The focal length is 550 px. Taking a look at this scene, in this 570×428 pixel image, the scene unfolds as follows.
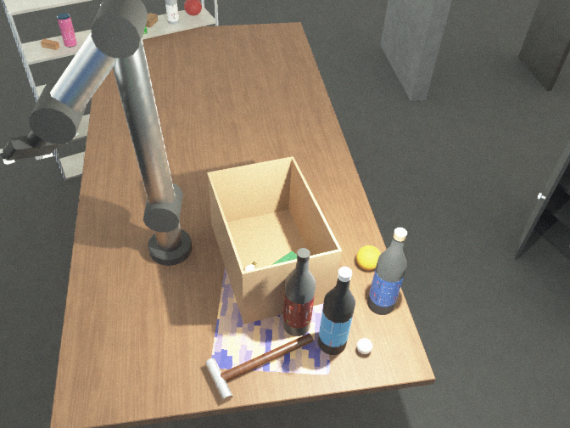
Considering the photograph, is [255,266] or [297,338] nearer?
[297,338]

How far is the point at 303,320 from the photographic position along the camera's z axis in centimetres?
142.7

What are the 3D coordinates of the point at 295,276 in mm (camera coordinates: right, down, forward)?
(26, 150, 1331)

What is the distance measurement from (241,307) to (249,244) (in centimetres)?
26.2

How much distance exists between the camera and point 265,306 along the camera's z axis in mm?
1474

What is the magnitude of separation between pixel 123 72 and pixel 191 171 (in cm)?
74.1

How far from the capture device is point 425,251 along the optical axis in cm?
255.4

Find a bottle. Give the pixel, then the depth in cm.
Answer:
(388, 276), 141.2 cm

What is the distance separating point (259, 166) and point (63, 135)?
587 mm

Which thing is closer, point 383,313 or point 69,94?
point 69,94

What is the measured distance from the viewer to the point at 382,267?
1.410 metres

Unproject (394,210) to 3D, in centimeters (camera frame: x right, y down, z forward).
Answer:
(54.1, -1.9, 273.3)

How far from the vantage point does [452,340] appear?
2.233m

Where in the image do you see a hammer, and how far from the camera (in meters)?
(250, 364), 1.389 meters

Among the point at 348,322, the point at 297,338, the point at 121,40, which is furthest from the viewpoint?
the point at 297,338

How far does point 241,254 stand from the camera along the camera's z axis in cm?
166.3

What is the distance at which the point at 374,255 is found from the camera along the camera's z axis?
160.0 cm

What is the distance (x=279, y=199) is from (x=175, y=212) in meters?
0.388

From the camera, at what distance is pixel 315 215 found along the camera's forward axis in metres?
1.537
